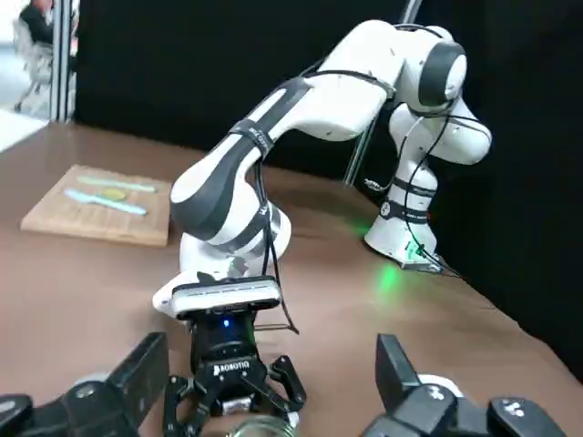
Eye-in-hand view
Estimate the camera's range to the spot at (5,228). About 23.5 inches
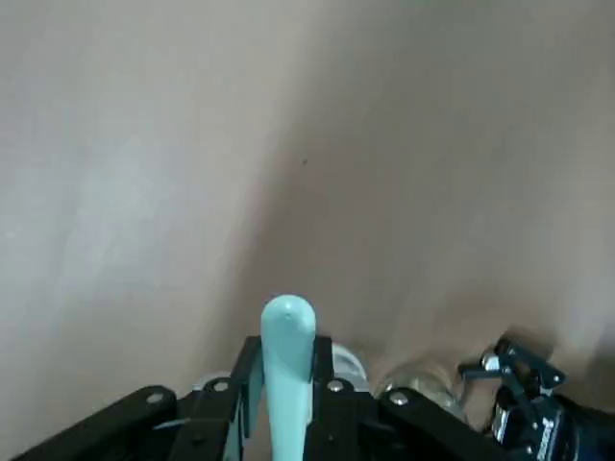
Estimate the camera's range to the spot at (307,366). About 5.8 inches
